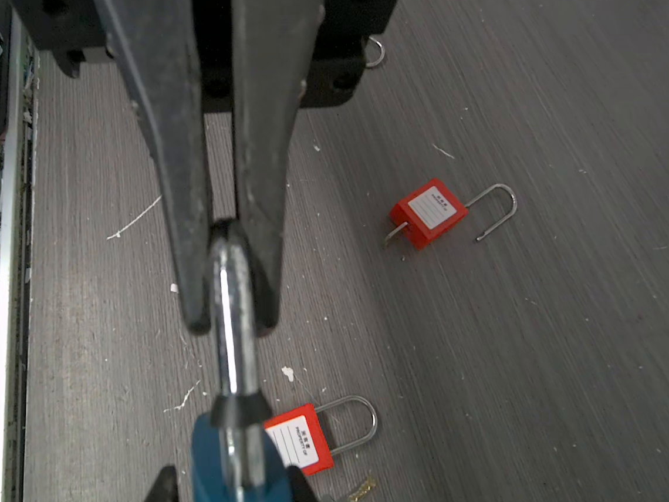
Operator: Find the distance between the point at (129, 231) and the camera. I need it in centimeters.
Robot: Approximately 30.3 centimeters.
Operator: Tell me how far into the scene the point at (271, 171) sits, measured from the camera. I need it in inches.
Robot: Approximately 2.8 inches.
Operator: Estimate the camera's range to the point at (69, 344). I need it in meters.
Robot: Approximately 0.259 meters.
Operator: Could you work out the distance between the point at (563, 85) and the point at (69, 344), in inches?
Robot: Approximately 20.4 inches.
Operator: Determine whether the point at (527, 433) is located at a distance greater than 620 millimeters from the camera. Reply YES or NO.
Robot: NO.
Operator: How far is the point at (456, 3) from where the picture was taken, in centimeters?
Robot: Approximately 49.4 centimeters.
